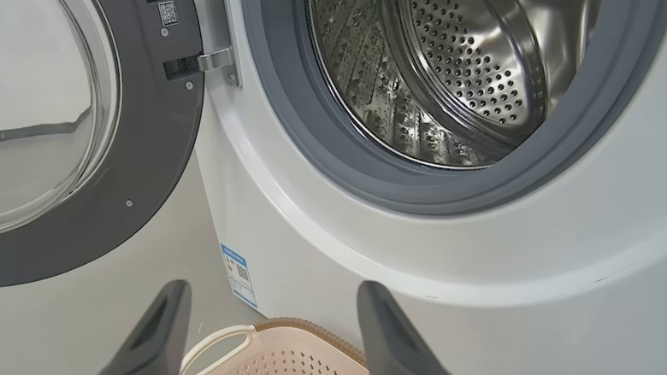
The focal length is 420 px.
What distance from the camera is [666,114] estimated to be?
26.0 centimetres

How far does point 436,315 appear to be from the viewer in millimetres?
403

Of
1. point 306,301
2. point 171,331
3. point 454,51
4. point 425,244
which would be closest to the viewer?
point 171,331

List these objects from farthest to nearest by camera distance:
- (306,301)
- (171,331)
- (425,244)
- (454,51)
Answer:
1. (454,51)
2. (306,301)
3. (425,244)
4. (171,331)

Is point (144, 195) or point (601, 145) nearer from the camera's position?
point (601, 145)

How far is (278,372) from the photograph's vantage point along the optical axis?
51.3 centimetres

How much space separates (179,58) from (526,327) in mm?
412

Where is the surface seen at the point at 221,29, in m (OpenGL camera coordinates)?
(-0.122, 0.168, -0.467)

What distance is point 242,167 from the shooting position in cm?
52.3

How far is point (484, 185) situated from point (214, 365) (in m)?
0.354

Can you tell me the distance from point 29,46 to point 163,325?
400 mm

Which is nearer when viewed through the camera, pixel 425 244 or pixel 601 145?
pixel 601 145

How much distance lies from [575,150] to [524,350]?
0.540 feet

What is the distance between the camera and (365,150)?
1.597 feet

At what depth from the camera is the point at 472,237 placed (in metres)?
0.370

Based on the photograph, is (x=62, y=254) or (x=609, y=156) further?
(x=62, y=254)

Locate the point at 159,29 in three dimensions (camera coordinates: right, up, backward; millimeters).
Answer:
(-175, 159, -426)

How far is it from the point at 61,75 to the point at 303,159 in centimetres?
25.3

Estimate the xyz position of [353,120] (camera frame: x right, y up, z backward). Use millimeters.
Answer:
(20, 76, -521)

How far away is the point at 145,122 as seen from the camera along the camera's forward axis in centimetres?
44.6

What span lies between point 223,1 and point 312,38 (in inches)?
4.15

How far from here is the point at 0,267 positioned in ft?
1.341

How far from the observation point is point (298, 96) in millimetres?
472
